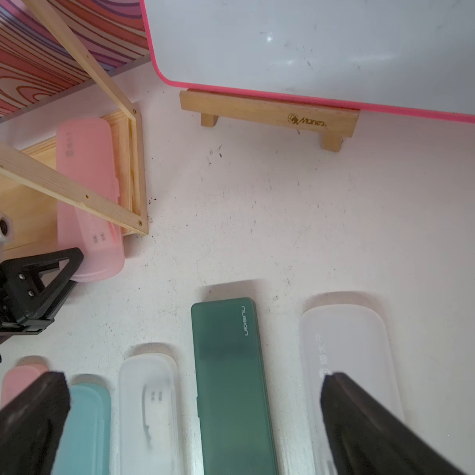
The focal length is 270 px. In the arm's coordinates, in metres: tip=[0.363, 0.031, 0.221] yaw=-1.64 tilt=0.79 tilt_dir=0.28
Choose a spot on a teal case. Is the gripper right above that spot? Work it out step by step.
Teal case: at (233, 406)
Where the gripper would land: (262, 341)
Offset right in the picture ≈ -0.029 m
Offset up in the picture ≈ -0.056 m
Picture right, in the arm's axes = (cos(yaw), sin(yaw)) = (cos(-1.64), sin(-1.64)) = (-0.069, -0.998)
Picture up, in the arm's axes = (-sin(yaw), cos(yaw)) = (0.998, -0.069)
Move = offset right * picture right + offset up * picture up = -0.029 * (-0.069, -0.998) + (-0.056) * (0.998, -0.069) = (-0.054, 0.033) m
Target = tip + move = (0.363, 0.031) + (-0.054, 0.033) = (0.309, 0.064) m
Length of the move = sqrt((-0.054)^2 + 0.033^2) = 0.063 m
Lined up (within 0.02 m)? 0.063 >= 0.02, so no
